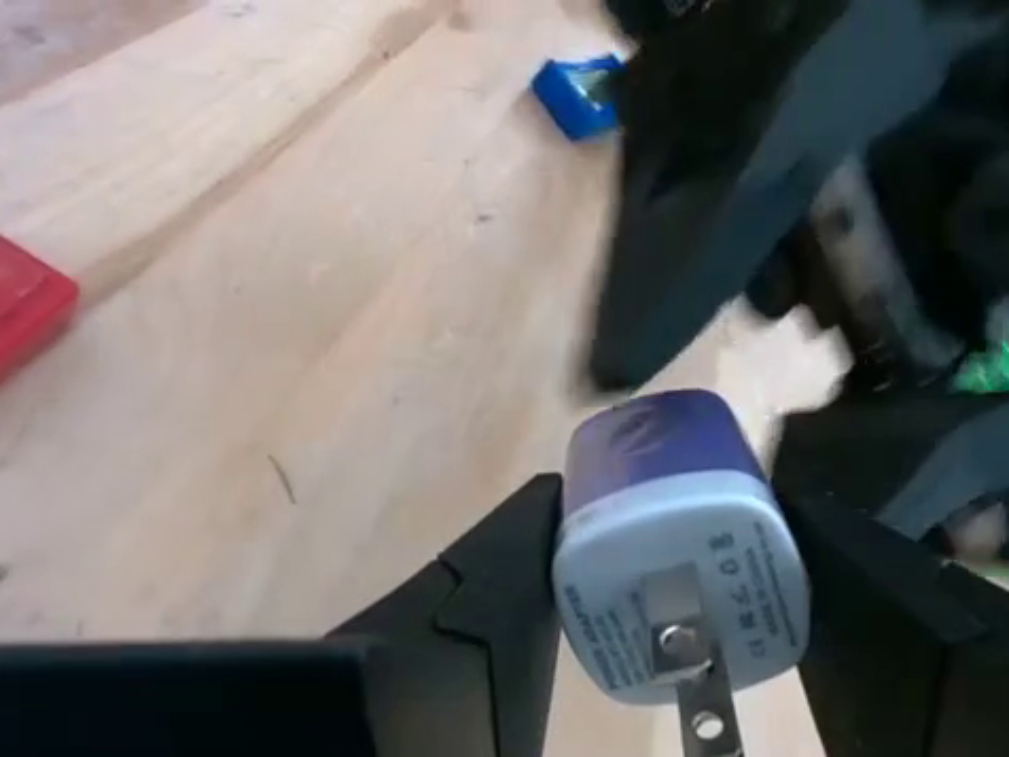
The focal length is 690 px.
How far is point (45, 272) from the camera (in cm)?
13.9
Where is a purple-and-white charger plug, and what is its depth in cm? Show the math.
Position in the image: (675, 556)
Edges: (556, 593), (780, 509)
Apparent span = sqrt((780 - 556)**2 + (593 - 509)**2) = 239 px
Actual span ~ 2.8 cm
Distance = focal length * actual span / apparent span = 690 * 2.8 / 239 = 8.1 cm
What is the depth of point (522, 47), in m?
0.333
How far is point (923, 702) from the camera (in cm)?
6.2
